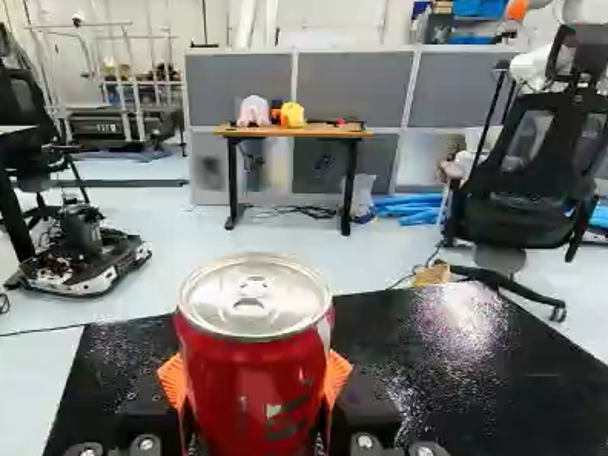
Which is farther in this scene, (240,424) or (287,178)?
(287,178)

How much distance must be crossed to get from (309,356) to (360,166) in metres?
3.132

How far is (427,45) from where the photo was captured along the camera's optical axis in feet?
9.592

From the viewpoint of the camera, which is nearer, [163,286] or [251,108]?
[163,286]

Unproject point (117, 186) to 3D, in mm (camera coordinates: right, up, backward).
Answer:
(-1964, 444, -3774)

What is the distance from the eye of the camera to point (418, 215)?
3.024 metres

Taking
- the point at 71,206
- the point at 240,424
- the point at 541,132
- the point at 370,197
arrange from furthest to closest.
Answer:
the point at 370,197, the point at 71,206, the point at 541,132, the point at 240,424

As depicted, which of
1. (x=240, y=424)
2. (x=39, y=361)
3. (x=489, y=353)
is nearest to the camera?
(x=240, y=424)

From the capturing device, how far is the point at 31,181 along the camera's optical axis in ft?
7.673

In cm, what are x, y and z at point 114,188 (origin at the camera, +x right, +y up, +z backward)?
(-197.0, 42.3, -371.8)

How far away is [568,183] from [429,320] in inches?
60.75

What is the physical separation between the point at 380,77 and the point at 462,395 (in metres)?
2.915

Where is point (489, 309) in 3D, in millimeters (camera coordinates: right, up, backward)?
(202, -92, -426)

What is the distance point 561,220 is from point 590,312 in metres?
0.588

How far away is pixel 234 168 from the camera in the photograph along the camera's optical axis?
8.997 feet

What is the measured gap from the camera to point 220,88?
2.901 meters

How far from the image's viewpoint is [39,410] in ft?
3.522

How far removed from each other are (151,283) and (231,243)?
28.35 inches

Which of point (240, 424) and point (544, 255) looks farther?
point (544, 255)

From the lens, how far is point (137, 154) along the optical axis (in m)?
5.185

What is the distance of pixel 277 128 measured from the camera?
2.532 m

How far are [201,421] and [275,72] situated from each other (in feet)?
9.820

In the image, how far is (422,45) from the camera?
291.1 centimetres
